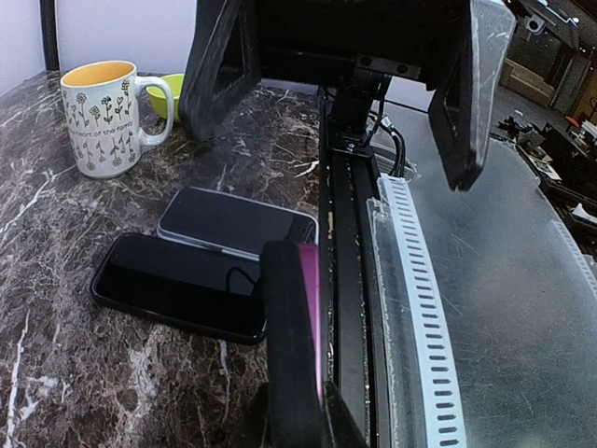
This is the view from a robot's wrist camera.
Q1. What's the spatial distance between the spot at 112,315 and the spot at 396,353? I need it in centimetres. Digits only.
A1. 23.3

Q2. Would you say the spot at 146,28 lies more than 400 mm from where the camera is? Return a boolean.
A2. True

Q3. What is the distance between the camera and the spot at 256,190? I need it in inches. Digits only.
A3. 14.3

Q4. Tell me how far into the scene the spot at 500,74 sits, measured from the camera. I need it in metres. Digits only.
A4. 0.082

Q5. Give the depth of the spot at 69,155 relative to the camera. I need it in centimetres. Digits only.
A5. 35.4

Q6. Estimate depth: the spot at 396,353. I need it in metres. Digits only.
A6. 0.241

